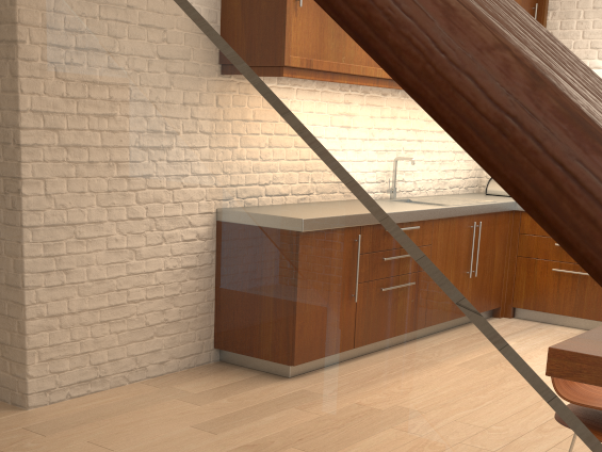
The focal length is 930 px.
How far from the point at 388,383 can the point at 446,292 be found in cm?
5

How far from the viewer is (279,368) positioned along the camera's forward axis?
1.56 ft

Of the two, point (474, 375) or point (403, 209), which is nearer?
point (474, 375)

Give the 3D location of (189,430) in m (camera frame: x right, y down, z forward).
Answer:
(-0.06, 0.12, 0.52)

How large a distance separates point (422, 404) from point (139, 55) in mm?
246

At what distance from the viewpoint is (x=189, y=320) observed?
0.51 meters

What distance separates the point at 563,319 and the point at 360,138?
7.01 ft

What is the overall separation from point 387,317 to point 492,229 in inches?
263

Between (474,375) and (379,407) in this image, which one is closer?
(474,375)

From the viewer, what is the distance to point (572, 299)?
6966 mm

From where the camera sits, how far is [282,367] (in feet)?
1.56

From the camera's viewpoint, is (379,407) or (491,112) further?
(379,407)

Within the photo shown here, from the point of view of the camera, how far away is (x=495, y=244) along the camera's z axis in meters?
7.04

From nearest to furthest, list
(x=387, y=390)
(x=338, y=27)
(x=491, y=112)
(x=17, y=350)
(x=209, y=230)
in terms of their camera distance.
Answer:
(x=491, y=112) → (x=387, y=390) → (x=209, y=230) → (x=17, y=350) → (x=338, y=27)

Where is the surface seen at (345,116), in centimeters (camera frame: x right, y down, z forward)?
(30, -71, 634)

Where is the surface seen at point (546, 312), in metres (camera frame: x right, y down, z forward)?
(1.90, 0.67, 7.15)

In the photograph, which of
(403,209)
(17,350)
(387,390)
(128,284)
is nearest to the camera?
(387,390)

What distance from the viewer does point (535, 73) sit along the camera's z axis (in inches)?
13.8

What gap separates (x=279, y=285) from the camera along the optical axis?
1.55 ft

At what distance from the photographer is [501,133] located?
35 cm

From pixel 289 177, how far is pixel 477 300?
660 centimetres

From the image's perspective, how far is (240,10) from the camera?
5193 mm

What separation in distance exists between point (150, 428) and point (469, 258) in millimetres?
6305
